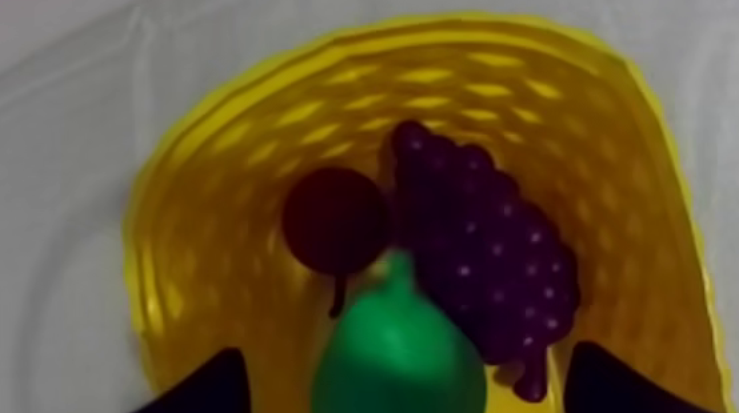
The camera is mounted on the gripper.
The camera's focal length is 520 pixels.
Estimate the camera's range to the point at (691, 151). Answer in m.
0.257 m
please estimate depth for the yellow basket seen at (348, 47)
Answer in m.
0.195 m
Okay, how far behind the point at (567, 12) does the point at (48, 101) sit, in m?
0.063 m
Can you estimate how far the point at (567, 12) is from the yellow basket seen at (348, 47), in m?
0.160 m
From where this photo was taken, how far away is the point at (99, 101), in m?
0.329 m
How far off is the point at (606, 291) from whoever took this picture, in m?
0.198 m
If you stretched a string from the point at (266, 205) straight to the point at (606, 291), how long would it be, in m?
0.162 m
